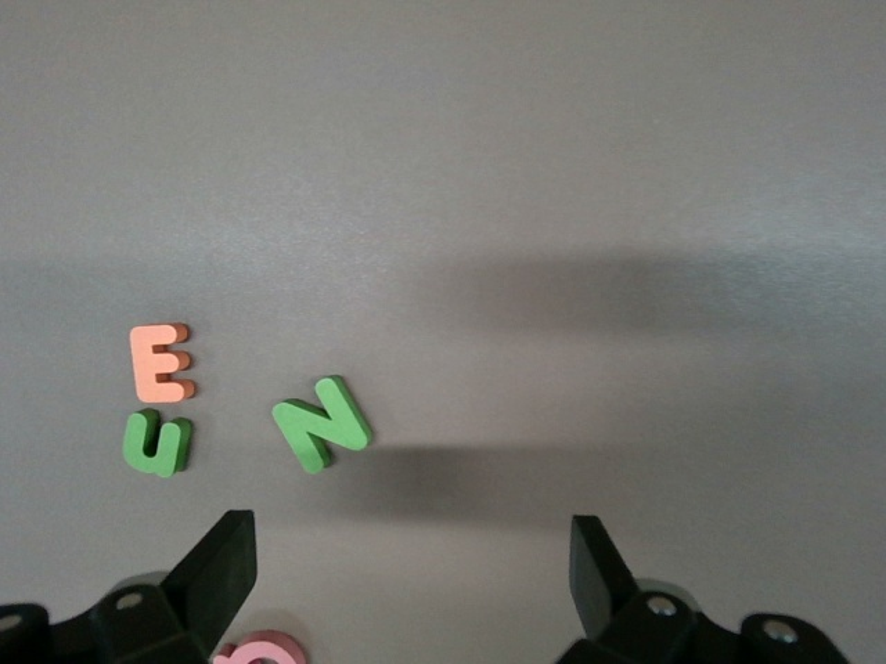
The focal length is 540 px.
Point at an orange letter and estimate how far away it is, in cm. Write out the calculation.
Pixel: (155, 363)
Opposite edges: (157, 324), (167, 402)
Span in the image = √((167 − 157)² + (402 − 324)²) = 79 px
True span ≈ 3.1 cm
Distance = focal length × true span ÷ span in the image = 540 × 3.1 ÷ 79 = 21.2 cm
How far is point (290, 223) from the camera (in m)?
0.208
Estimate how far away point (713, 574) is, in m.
0.214
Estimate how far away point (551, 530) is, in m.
0.216
